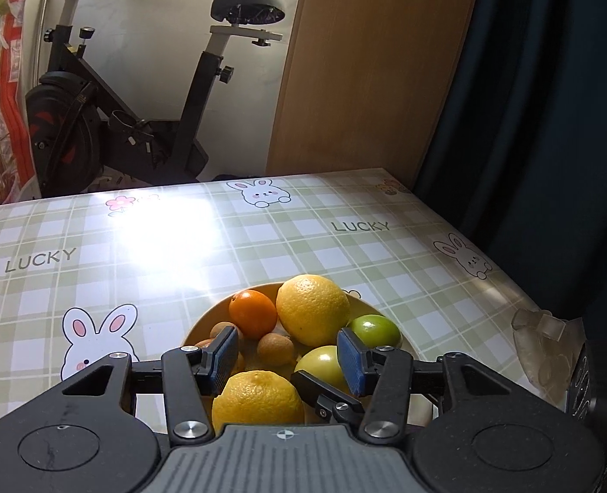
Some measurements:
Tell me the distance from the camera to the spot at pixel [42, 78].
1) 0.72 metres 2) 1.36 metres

1

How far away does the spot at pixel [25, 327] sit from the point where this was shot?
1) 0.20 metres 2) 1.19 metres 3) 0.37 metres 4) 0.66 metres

1

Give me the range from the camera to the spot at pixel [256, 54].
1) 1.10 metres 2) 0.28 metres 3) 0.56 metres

1

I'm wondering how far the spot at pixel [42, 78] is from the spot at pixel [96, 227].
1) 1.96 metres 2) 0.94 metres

2

